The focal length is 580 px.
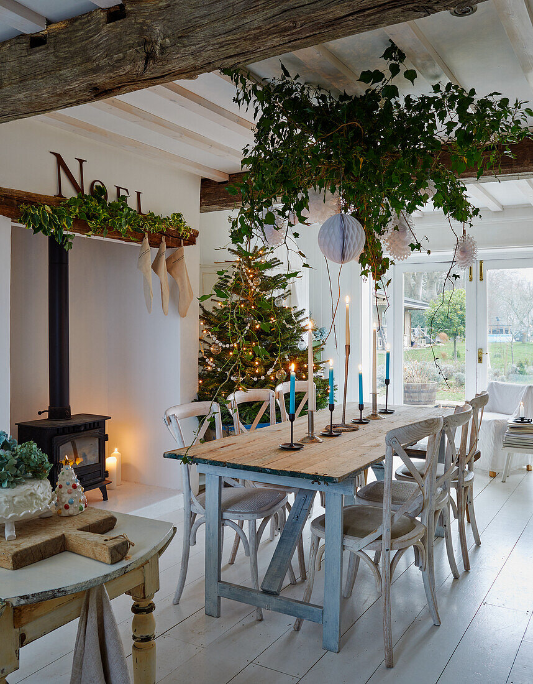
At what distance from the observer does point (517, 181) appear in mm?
4930

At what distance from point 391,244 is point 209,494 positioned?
1.70m

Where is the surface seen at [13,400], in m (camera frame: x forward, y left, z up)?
(4.25, 1.85, -0.43)

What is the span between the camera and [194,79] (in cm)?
285

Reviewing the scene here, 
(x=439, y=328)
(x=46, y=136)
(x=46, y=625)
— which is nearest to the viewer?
(x=46, y=625)

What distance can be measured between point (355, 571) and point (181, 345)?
2.26m

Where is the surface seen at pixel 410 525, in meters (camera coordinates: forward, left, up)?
(2.51, -0.62, -0.79)

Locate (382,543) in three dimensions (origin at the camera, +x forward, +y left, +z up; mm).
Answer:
(2316, -466, -806)

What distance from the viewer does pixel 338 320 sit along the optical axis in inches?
274

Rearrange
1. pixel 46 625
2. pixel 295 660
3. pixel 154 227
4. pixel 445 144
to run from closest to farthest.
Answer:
pixel 46 625 → pixel 295 660 → pixel 445 144 → pixel 154 227

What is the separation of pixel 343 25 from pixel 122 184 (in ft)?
8.64

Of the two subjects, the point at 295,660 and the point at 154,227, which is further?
the point at 154,227

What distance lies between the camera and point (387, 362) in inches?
133

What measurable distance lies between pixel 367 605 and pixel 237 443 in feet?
3.13

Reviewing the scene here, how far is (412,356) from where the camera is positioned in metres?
7.30

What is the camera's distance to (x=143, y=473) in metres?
4.70

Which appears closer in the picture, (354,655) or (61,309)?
(354,655)

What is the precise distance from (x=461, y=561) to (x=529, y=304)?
4163 mm

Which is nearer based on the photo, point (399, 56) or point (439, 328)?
point (399, 56)

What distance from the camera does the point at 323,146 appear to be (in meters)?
2.93

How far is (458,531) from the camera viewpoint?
3223 millimetres

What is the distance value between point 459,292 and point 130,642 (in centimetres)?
568

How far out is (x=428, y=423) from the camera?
2311 mm
